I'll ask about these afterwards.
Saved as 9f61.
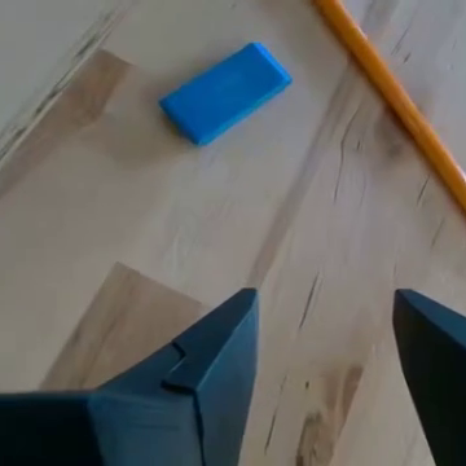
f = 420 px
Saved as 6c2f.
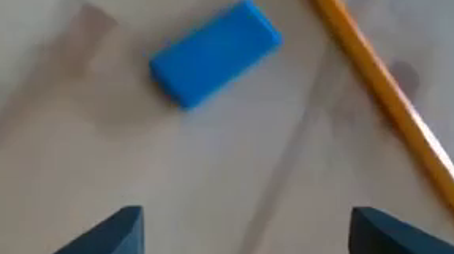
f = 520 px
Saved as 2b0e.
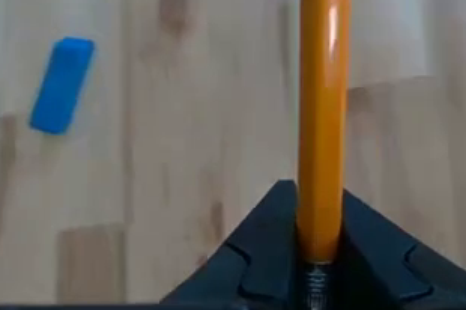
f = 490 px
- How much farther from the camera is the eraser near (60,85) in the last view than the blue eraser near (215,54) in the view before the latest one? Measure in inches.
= 2.9
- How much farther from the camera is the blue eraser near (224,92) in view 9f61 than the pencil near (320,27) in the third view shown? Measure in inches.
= 2.9
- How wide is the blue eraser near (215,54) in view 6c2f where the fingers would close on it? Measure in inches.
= 0.8
